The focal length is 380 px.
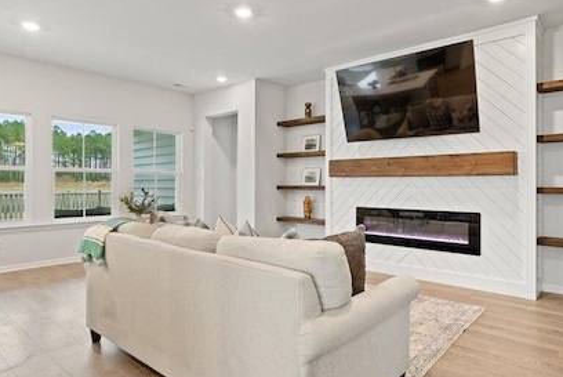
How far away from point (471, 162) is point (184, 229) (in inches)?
121

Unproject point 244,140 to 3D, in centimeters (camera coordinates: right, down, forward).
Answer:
(-54, -75, 583)

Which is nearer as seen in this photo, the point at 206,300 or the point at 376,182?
the point at 206,300

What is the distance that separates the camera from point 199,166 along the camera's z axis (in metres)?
6.73

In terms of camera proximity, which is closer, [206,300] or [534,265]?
[206,300]

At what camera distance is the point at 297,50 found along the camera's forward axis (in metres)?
4.44

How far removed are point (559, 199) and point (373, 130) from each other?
209 cm

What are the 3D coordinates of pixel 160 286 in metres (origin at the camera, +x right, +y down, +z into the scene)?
(-0.63, 0.52, 2.07)

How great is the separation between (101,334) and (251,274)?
1.66 m

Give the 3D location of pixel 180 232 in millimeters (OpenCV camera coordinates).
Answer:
(-550, 239, 2124)

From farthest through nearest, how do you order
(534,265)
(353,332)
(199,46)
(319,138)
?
(319,138)
(199,46)
(534,265)
(353,332)

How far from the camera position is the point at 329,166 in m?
5.10

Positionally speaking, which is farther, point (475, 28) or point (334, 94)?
point (334, 94)

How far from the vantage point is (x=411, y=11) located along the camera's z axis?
11.0 feet

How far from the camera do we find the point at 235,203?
7.16 metres

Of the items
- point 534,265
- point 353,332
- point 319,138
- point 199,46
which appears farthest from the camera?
point 319,138

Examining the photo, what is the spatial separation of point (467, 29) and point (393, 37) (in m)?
0.73

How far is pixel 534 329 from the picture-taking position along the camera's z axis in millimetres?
2783

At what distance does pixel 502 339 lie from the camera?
8.65ft

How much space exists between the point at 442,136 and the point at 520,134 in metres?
0.79

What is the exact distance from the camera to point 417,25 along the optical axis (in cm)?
364

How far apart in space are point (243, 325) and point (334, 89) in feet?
13.0

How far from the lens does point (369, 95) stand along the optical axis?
453 cm
